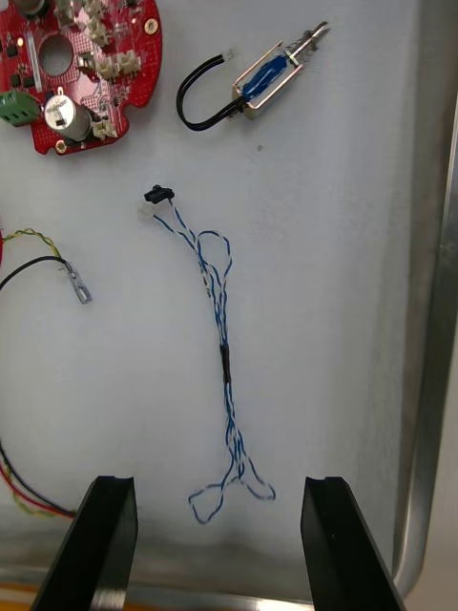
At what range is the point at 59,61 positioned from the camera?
0.592 ft

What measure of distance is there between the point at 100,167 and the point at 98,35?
57mm

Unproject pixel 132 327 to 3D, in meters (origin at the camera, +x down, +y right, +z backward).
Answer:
(0.012, -0.046, -0.194)

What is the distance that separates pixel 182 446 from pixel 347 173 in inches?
6.33

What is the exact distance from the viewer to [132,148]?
18.8 cm

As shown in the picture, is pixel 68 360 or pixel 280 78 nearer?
pixel 280 78

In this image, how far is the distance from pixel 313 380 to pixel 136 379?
3.57 inches

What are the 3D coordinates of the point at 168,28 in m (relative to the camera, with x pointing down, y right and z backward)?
(-0.135, -0.026, -0.182)

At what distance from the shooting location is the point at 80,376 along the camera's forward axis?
0.197 m

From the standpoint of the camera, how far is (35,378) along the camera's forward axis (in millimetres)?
198

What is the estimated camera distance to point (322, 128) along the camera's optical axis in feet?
0.601

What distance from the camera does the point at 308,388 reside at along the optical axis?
0.631 ft

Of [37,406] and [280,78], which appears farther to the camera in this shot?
[37,406]

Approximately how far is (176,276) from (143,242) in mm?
24

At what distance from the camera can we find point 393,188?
184 mm

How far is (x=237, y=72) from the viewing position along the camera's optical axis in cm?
18.3

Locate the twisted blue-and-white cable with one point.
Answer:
(226,368)

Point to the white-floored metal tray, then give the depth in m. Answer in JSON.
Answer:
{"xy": [434, 382], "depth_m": 0.180}
